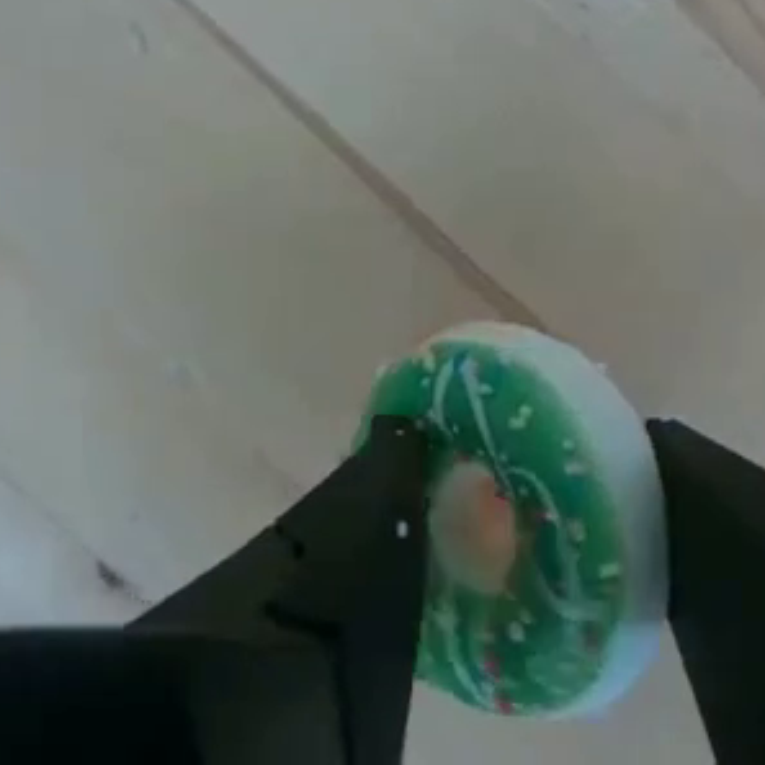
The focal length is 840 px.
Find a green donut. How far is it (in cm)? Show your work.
Pixel: (542, 624)
Endpoints: (479, 324), (570, 713)
Apparent size = sqrt((570 - 479)**2 + (713 - 324)**2) = 400 px
True size ~ 4.5 cm
Distance = focal length * true size / apparent size = 840 * 4.5 / 400 = 9.4 cm
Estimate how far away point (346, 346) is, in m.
0.12
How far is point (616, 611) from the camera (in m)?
0.09
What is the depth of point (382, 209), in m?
0.12
